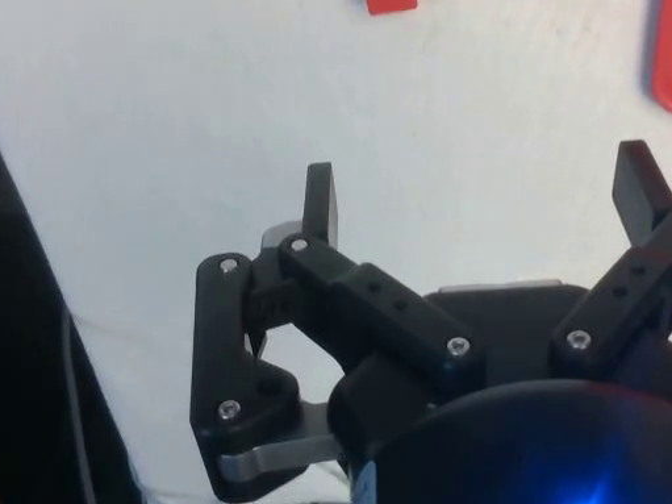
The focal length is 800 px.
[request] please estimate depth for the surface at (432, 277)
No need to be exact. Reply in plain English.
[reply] I'd say 64cm.
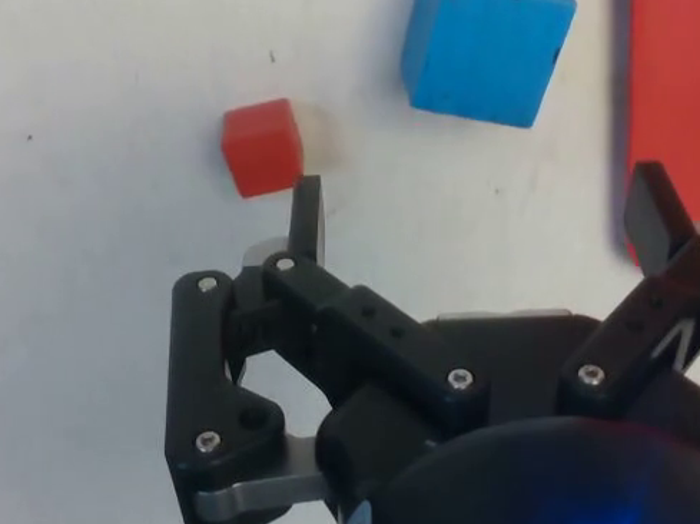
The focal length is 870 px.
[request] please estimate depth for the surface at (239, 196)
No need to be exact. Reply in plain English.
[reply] I'd say 41cm.
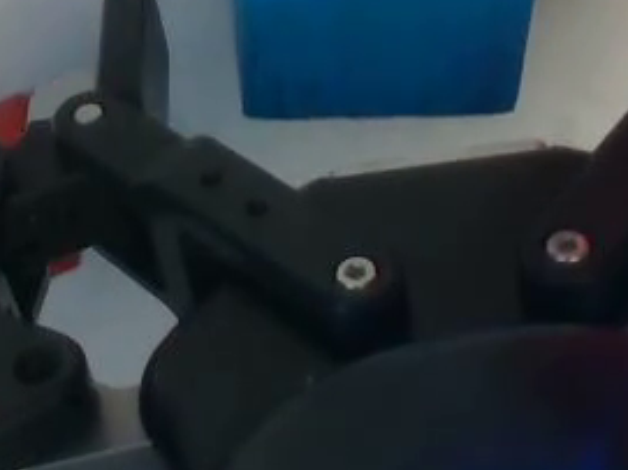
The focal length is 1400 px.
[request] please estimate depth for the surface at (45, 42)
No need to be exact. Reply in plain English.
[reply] I'd say 29cm.
